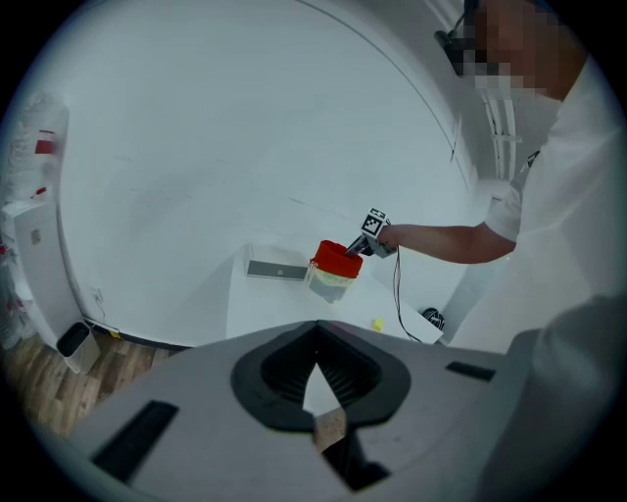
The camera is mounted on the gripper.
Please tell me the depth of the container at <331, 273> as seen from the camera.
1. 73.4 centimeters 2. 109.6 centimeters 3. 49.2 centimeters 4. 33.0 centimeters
3
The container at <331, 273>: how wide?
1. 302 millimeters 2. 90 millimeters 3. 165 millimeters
3
